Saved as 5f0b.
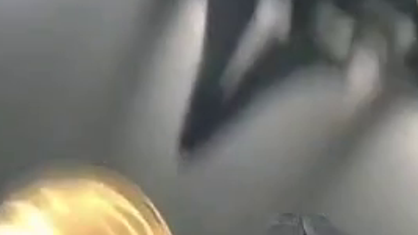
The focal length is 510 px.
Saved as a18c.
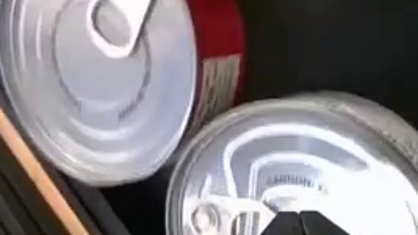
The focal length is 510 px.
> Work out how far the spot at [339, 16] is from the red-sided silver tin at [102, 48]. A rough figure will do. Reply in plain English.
~7 cm
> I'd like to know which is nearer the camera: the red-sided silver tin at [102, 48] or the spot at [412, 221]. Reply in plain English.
Closer: the spot at [412, 221]
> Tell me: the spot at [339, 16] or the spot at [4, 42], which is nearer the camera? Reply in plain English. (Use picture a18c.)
Looks like the spot at [339, 16].
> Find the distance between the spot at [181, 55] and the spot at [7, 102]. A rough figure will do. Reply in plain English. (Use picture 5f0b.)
Around 14 cm, point to point.
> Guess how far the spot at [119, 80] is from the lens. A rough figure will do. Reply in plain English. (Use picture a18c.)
I'd estimate 16 cm.
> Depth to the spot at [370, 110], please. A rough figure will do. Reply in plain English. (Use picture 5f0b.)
About 47 cm.
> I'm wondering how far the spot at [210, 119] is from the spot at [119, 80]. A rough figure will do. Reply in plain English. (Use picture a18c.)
~3 cm
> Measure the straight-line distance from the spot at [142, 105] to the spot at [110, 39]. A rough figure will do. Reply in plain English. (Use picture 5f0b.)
6 cm or so.
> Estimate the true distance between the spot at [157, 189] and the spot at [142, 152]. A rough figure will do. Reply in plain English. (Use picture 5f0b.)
Just about 3 cm.
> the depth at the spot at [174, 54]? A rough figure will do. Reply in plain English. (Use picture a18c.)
I'd estimate 15 cm.
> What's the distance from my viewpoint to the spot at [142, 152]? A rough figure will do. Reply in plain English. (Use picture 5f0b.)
I'd say 34 cm.
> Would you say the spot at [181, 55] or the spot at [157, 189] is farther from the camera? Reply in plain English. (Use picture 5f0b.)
the spot at [181, 55]
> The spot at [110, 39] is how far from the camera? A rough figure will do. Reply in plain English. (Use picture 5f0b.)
Roughly 39 cm.
